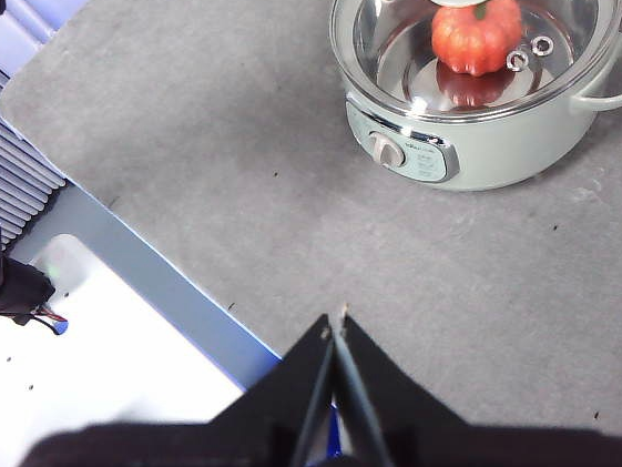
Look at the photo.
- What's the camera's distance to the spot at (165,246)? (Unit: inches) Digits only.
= 23.0
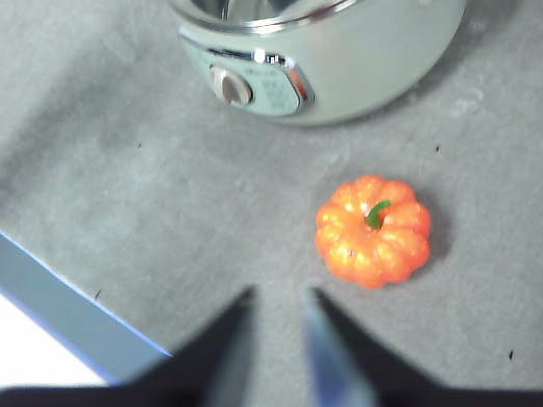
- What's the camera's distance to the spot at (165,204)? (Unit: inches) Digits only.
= 18.2
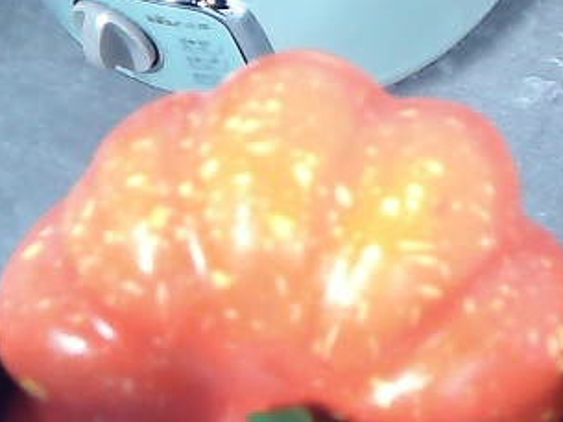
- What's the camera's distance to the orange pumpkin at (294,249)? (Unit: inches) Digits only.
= 3.5
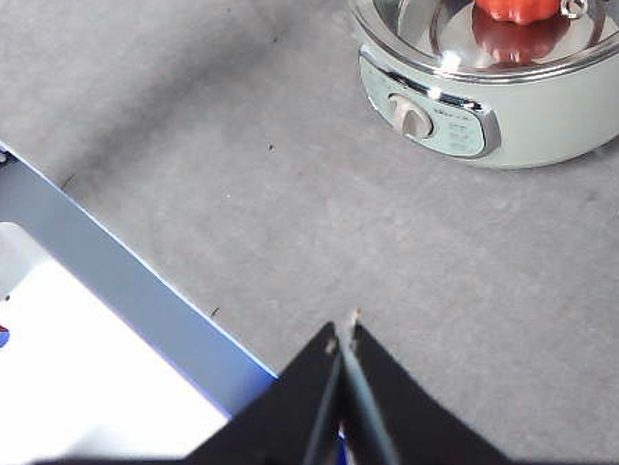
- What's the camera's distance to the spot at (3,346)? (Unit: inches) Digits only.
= 22.9
